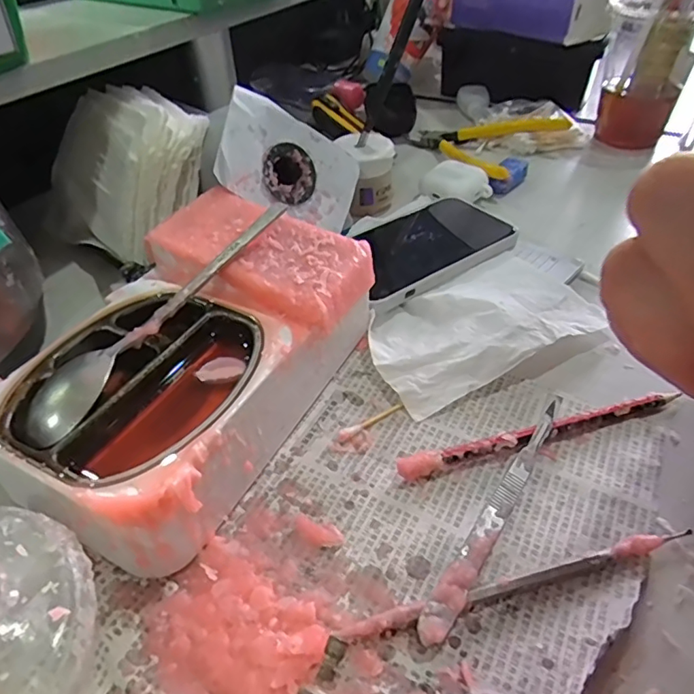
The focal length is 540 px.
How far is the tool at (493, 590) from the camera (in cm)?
21.5
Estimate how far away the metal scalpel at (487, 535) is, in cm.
23.8
